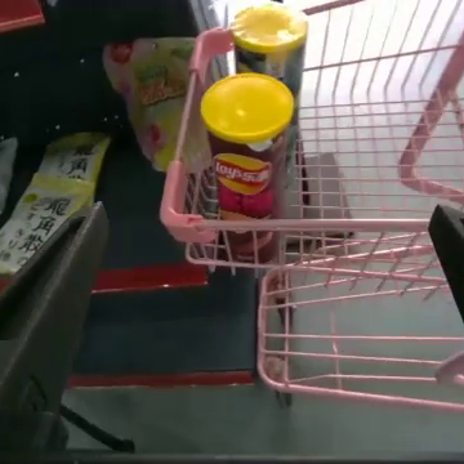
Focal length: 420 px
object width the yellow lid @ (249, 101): 7 centimetres
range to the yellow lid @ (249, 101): 31 centimetres
